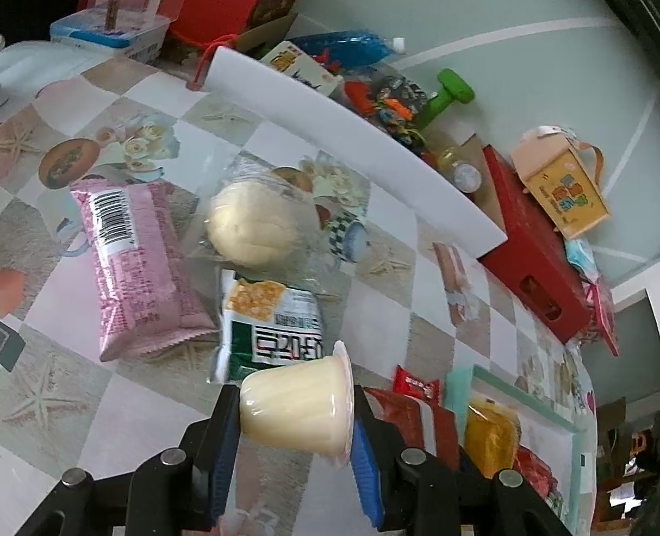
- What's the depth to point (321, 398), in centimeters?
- Maybe 10.1 centimeters.
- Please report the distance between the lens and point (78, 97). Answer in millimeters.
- The depth is 196 millimeters.
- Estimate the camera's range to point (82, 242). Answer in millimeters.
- Roughly 160 millimeters.
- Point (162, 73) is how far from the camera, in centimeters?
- Depth: 26.3 centimeters.
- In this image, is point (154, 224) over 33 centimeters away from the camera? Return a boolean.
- false
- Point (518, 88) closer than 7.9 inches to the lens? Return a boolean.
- false
